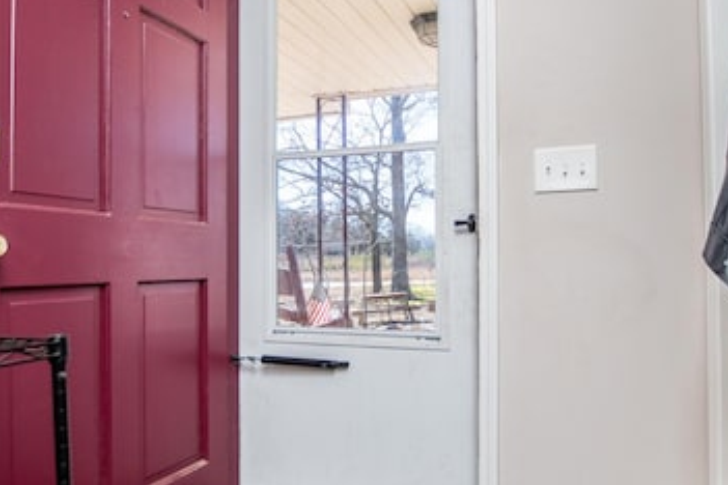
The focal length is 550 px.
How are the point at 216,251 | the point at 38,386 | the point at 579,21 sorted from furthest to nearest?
the point at 216,251
the point at 579,21
the point at 38,386

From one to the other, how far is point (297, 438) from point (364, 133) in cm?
104

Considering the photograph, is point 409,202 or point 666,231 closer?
point 666,231

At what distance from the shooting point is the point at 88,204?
4.59 feet

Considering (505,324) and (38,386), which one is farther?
(505,324)

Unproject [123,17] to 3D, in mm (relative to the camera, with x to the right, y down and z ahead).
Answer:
(-618, -580, 1497)

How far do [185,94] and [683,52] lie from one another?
1.39 metres

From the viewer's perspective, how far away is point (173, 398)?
1.63 m

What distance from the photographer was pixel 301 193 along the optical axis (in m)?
1.91

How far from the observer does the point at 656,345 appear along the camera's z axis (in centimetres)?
141

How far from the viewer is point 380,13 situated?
1844 mm

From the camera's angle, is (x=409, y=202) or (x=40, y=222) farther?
(x=409, y=202)

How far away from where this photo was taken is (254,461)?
1902 millimetres

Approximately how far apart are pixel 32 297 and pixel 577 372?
1.35m

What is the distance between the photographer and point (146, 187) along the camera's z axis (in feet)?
5.12

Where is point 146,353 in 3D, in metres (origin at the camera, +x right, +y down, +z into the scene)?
(-0.59, 0.31, 1.54)

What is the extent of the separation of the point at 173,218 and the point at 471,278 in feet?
2.96

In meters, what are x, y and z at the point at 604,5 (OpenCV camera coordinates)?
(0.65, -0.64, 1.49)

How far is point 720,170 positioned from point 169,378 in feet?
5.11

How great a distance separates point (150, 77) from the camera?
5.20ft

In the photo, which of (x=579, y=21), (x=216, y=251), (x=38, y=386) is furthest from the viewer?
(x=216, y=251)

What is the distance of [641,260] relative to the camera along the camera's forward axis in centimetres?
143

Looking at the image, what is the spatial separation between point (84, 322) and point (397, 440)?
962 millimetres
